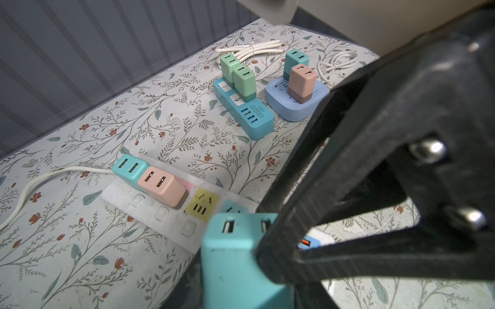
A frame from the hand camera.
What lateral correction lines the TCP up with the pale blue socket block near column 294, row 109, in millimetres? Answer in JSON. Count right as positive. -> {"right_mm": 85}
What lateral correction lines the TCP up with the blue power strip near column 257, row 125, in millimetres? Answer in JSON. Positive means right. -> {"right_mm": 19}
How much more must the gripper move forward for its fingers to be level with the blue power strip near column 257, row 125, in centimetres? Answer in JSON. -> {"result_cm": 21.6}
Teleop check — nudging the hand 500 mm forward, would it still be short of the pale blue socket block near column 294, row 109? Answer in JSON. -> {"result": false}
